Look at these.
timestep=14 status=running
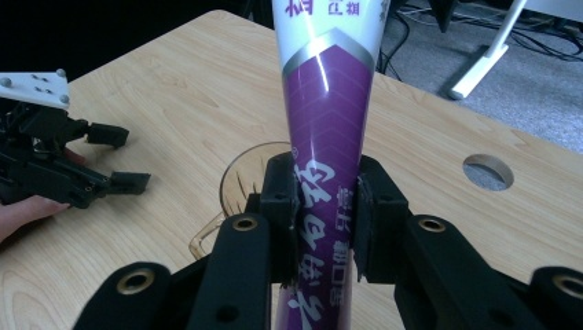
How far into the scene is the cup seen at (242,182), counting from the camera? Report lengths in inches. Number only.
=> 9.4
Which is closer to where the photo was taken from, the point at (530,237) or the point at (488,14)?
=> point at (530,237)
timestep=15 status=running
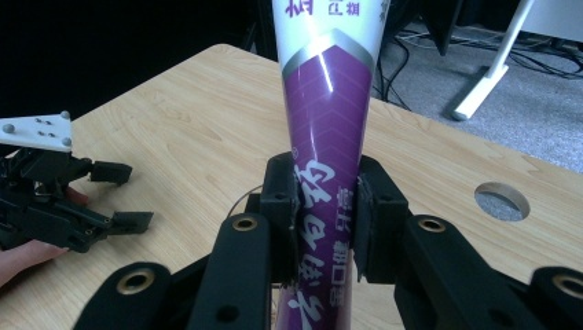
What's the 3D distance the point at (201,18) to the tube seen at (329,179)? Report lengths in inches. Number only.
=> 50.1
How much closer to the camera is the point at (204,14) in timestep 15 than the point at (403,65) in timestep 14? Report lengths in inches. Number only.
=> 10.7
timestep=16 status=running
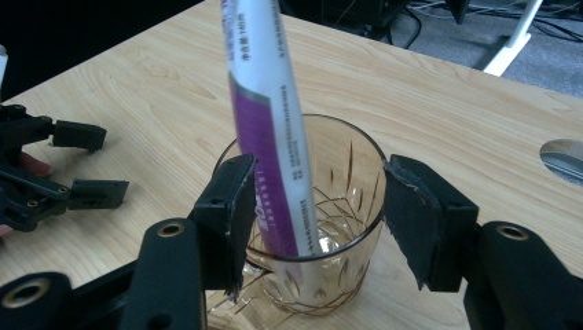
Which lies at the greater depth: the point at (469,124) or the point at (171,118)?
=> point at (171,118)
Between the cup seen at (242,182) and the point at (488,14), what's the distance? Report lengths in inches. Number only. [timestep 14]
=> 78.6
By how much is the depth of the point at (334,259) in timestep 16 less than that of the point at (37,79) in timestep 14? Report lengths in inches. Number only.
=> 6.2
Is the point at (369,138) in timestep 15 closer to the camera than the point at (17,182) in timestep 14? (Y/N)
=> N
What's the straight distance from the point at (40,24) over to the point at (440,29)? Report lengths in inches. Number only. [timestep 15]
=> 61.6
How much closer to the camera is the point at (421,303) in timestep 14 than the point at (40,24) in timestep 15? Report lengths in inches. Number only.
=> 26.2
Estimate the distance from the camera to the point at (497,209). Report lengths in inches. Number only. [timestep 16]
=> 8.5
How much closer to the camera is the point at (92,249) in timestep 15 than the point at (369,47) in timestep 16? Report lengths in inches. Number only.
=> 2.6
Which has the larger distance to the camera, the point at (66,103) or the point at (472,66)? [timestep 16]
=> point at (472,66)
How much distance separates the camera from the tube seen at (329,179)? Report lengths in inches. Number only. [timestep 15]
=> 3.2
